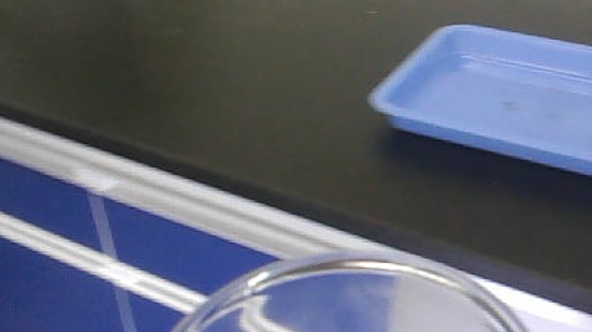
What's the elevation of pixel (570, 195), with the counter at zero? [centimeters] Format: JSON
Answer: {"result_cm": 0.0}
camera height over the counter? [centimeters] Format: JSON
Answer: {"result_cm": 37.2}
